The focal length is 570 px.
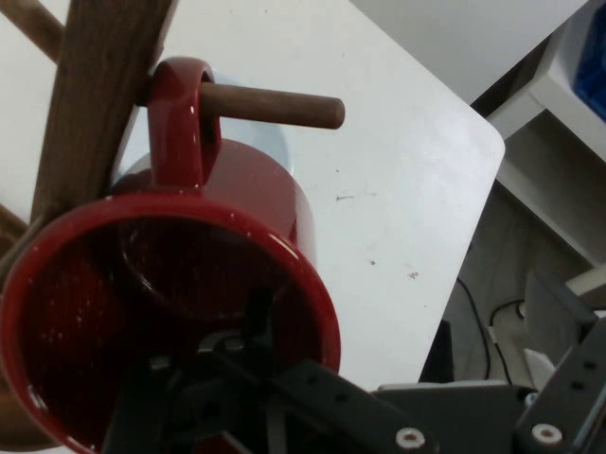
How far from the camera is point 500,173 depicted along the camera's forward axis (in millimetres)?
1433

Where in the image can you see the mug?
(237, 208)

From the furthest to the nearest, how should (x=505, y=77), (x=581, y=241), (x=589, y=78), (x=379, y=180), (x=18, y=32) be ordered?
(x=505, y=77), (x=581, y=241), (x=589, y=78), (x=379, y=180), (x=18, y=32)

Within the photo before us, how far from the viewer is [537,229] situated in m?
1.827

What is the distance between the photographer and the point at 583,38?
130.0 centimetres

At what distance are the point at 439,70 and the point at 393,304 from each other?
2.670 feet

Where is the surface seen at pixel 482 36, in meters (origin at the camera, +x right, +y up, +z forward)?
(0.352, 0.375, 1.138)

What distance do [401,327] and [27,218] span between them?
0.340 m

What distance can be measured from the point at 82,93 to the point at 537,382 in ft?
4.971

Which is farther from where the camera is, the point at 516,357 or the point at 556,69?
the point at 516,357

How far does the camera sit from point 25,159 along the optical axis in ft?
1.465

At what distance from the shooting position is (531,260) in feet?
5.723

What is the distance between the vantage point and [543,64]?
3.996 ft

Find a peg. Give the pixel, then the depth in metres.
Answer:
(275, 107), 0.171 metres

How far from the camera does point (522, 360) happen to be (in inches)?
60.39

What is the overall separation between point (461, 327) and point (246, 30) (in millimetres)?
1080

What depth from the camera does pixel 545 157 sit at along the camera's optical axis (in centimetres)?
156.0

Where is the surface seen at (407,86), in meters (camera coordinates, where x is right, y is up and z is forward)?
(0.132, 0.178, 0.732)

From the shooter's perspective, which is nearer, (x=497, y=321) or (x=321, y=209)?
(x=321, y=209)
